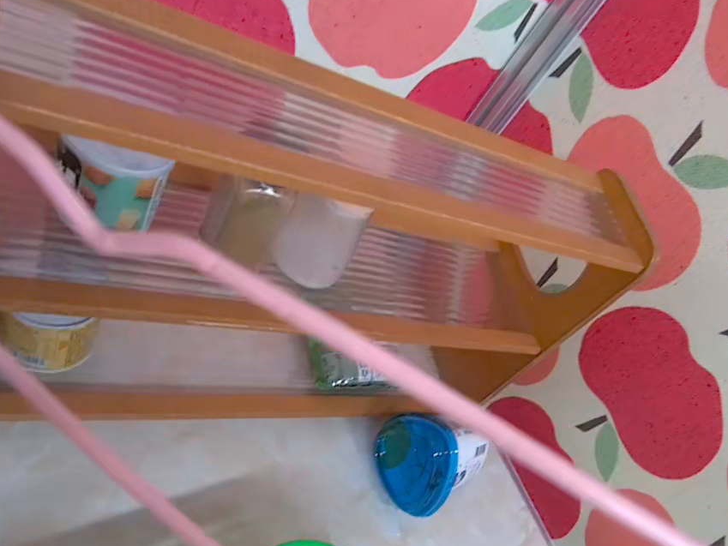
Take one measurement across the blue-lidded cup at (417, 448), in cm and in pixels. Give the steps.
Real size ≈ 9.4 cm
Edge pixels: (390, 420), (456, 488)
Apparent size = sqrt((456 - 390)^2 + (488 - 420)^2) = 95 px
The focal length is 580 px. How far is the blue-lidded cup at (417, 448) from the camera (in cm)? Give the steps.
Depth = focal length * real size / apparent size = 580 * 9.4 / 95 = 57.4 cm
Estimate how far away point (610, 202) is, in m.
0.54
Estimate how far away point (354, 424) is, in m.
0.62
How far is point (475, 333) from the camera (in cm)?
55.6
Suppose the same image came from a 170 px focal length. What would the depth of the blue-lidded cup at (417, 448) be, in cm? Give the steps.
Depth = focal length * real size / apparent size = 170 * 9.4 / 95 = 16.8 cm
